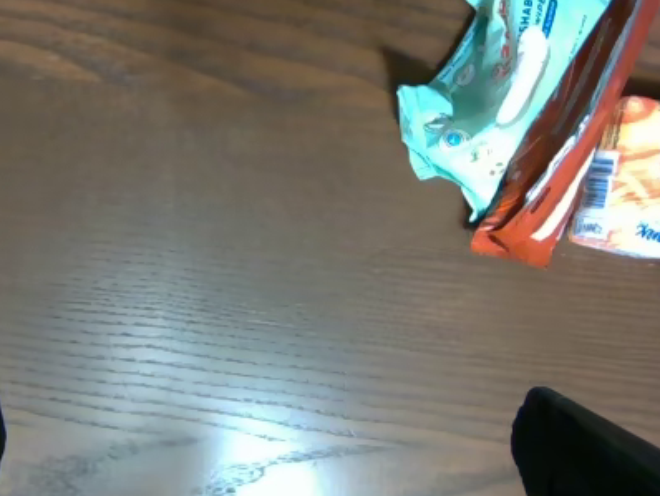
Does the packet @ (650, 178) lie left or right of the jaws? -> right
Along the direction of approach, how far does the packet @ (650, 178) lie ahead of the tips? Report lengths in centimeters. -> 16.6
